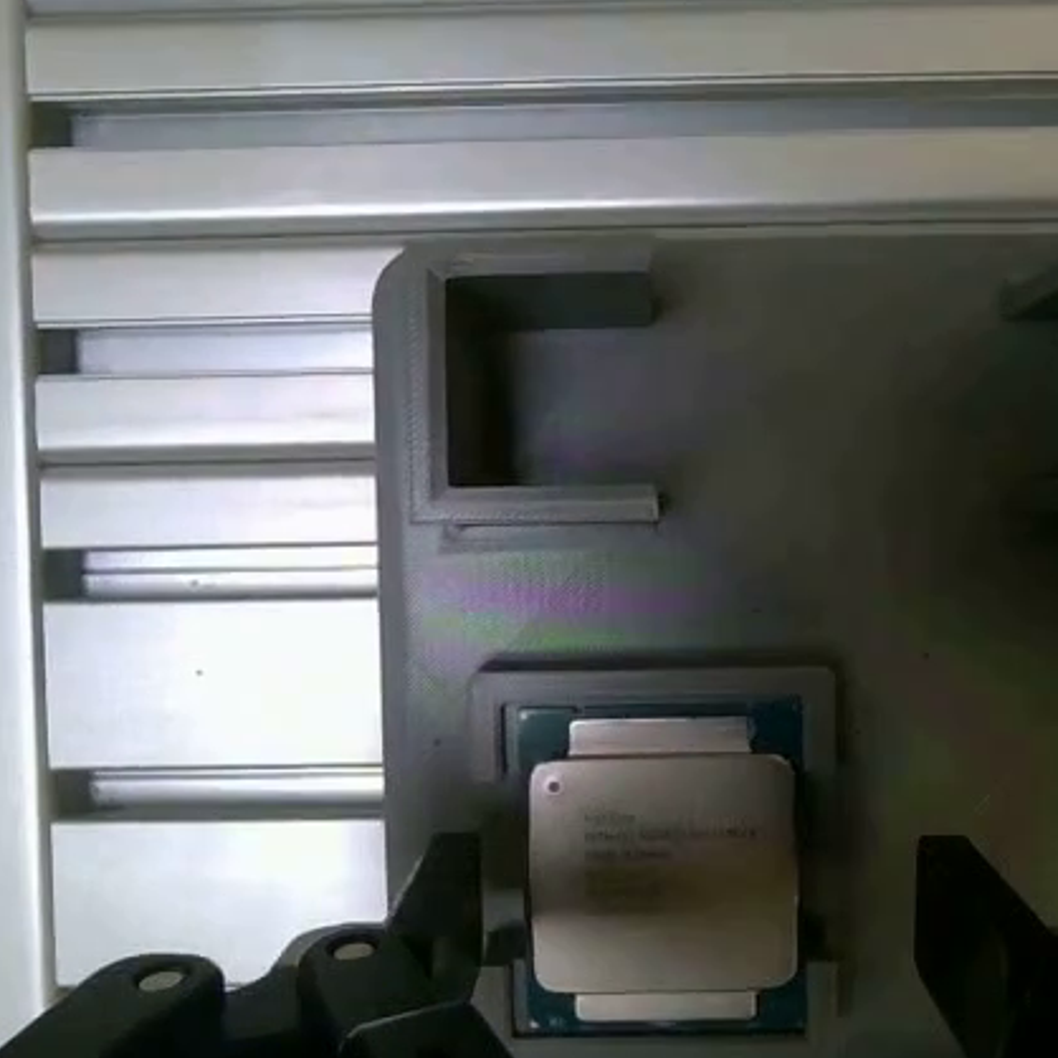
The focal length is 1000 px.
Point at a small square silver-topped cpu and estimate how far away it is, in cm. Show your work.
Position in the image: (661, 854)
Edge pixels: (529, 878), (795, 870)
Span in the image = √((795 − 529)² + (878 − 870)²) = 266 px
Real span ≈ 4.1 cm
Depth = focal length × real span ÷ span in the image = 1000 × 4.1 ÷ 266 = 15.4 cm
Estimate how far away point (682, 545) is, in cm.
16.8
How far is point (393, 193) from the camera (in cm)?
17.2
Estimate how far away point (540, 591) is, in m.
0.168
